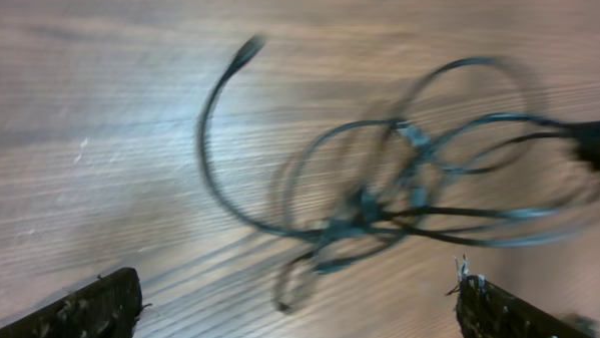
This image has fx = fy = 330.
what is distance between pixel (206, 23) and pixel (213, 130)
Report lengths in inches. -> Approx. 3.3 inches
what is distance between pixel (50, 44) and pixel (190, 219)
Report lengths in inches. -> Approx. 5.7 inches
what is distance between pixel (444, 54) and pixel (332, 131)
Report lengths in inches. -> Approx. 6.5 inches
